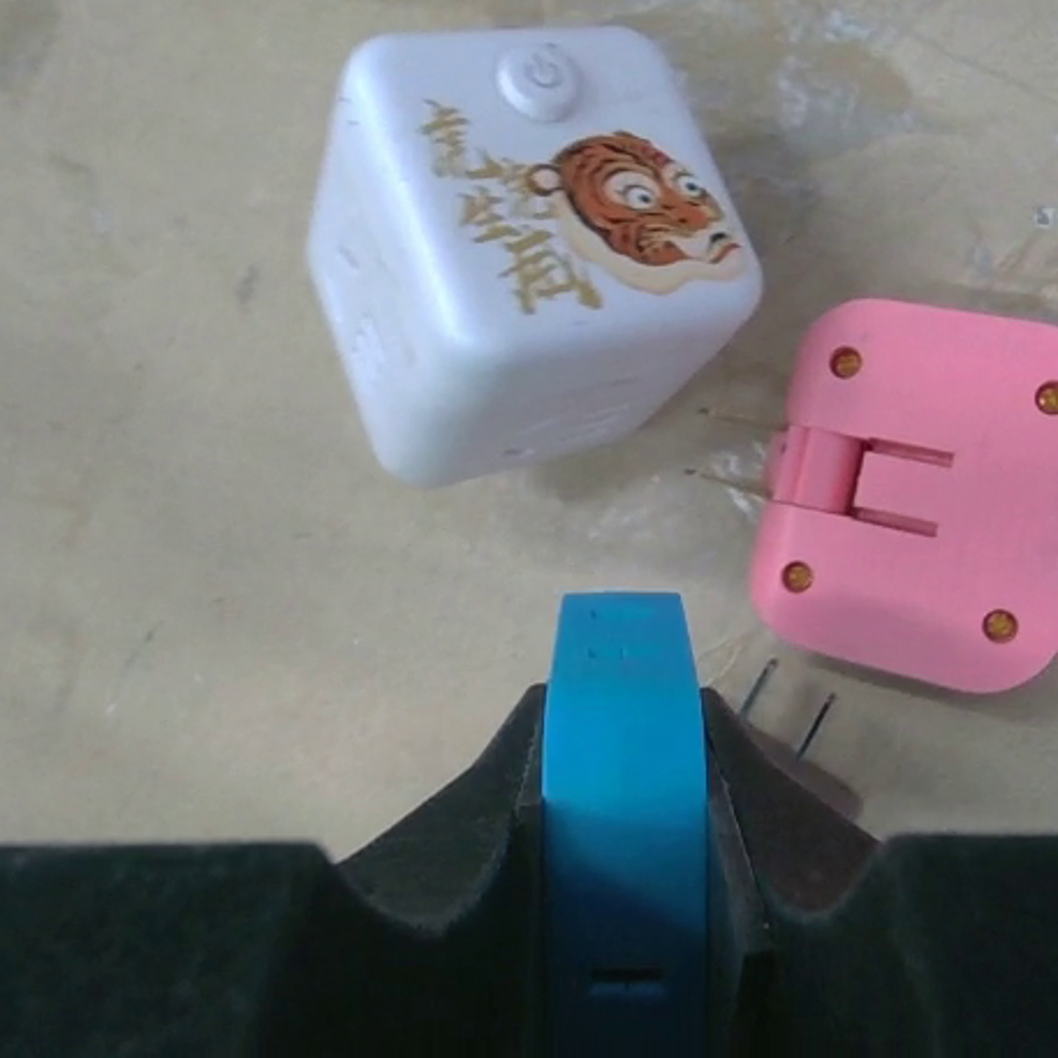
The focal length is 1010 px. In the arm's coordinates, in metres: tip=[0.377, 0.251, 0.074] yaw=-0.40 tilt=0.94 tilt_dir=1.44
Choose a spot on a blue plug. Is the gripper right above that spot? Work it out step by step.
Blue plug: at (623, 758)
Spot straight below the gripper: (729, 668)
Offset right in the image ≈ 0.018 m, ignoring height (the point only appears left of the landing spot because of the viewpoint)
Offset up in the image ≈ -0.001 m
Image right, in the arm's axes = (cos(yaw), sin(yaw)) = (cos(-0.40), sin(-0.40)) = (0.921, -0.389)
Image up, in the arm's axes = (-sin(yaw), cos(yaw)) = (0.389, 0.921)
Move = offset right × image right + offset up × image up = 0.018 × (0.921, -0.389) + (-0.001) × (0.389, 0.921) = (0.016, -0.008) m
Target = tip + move = (0.377, 0.251) + (0.016, -0.008) = (0.393, 0.243) m
Distance to move = √(0.016² + (-0.008)²) = 0.018 m
Lined up (within 0.02 m)? 0.018 < 0.02, so yes
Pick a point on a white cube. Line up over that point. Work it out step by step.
White cube: at (533, 251)
Spot straight below the gripper: (729, 668)
Offset right in the image ≈ -0.010 m
Offset up in the image ≈ 0.064 m
Image right, in the arm's axes = (cos(yaw), sin(yaw)) = (cos(-0.40), sin(-0.40)) = (0.921, -0.389)
Image up, in the arm's axes = (-sin(yaw), cos(yaw)) = (0.389, 0.921)
Move = offset right × image right + offset up × image up = -0.010 × (0.921, -0.389) + 0.064 × (0.389, 0.921) = (0.016, 0.063) m
Target = tip + move = (0.377, 0.251) + (0.016, 0.063) = (0.393, 0.314) m
Distance to move = √(0.016² + 0.063²) = 0.065 m
Lined up already (within 0.02 m)? 0.065 ≥ 0.02, so no
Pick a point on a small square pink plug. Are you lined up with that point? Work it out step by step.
Small square pink plug: at (934, 491)
Spot straight below the gripper: (729, 668)
Offset right in the image ≈ 0.042 m
Offset up in the image ≈ 0.033 m
Image right, in the arm's axes = (cos(yaw), sin(yaw)) = (cos(-0.40), sin(-0.40)) = (0.921, -0.389)
Image up, in the arm's axes = (-sin(yaw), cos(yaw)) = (0.389, 0.921)
Move = offset right × image right + offset up × image up = 0.042 × (0.921, -0.389) + 0.033 × (0.389, 0.921) = (0.052, 0.014) m
Target = tip + move = (0.377, 0.251) + (0.052, 0.014) = (0.429, 0.265) m
Distance to move = √(0.052² + 0.014²) = 0.054 m
Lined up (within 0.02 m)? 0.054 ≥ 0.02, so no
